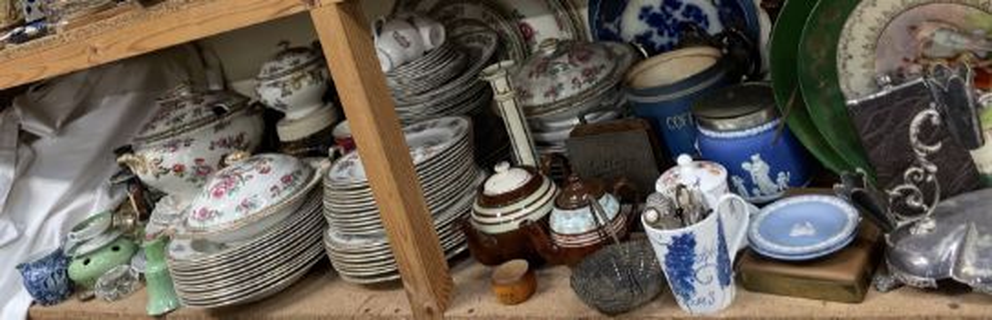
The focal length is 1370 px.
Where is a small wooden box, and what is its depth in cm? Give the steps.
Pixel: (817, 273)
Opposite edges: (740, 282), (877, 262)
Size in pixels = √((877 − 740)² + (282 − 262)²) = 138 px
Physical size ≈ 17.9 cm
Depth = focal length × physical size ÷ size in pixels = 1370 × 17.9 ÷ 138 = 177.7 cm
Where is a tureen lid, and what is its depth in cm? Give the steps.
Pixel: (247, 191)
Opposite edges: (187, 218), (306, 163)
Size in pixels = √((306 − 187)² + (218 − 163)²) = 131 px
Physical size ≈ 20.2 cm
Depth = focal length × physical size ÷ size in pixels = 1370 × 20.2 ÷ 131 = 211.3 cm
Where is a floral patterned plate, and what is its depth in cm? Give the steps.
Pixel: (417, 145)
Opposite edges: (327, 180), (470, 123)
Size in pixels = √((470 − 327)² + (180 − 123)²) = 154 px
Physical size ≈ 24.0 cm
Depth = focal length × physical size ÷ size in pixels = 1370 × 24.0 ÷ 154 = 213.5 cm
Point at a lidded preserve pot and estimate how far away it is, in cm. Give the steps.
Pixel: (751, 141)
Opposite edges: (713, 94), (786, 189)
Size in pixels = √((786 − 713)² + (189 − 94)²) = 120 px
Physical size ≈ 16.9 cm
Depth = focal length × physical size ÷ size in pixels = 1370 × 16.9 ÷ 120 = 192.9 cm
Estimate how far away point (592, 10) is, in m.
2.343
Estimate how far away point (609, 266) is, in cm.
189.2
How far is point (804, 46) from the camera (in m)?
1.882
